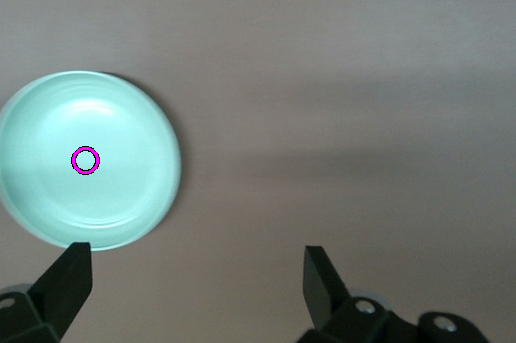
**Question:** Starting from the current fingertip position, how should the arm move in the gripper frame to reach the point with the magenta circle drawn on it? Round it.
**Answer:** Left: 14 centimetres; up: 1 centimetre; forward: 24 centimetres

